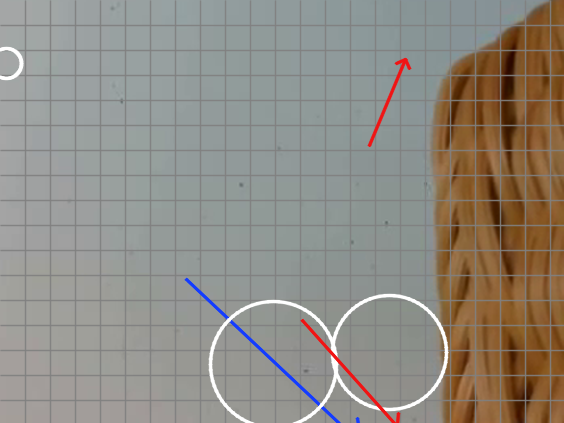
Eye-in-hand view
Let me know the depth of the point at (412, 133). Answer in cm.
37.6
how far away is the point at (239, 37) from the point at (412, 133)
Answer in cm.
7.5
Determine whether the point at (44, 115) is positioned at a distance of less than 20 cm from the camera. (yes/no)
No.
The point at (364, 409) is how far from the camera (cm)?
32.1
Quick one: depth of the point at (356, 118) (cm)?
37.4
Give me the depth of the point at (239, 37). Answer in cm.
37.7
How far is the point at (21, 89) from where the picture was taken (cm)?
33.7
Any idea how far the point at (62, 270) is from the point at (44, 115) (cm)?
5.7
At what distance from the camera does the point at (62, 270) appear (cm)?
31.1
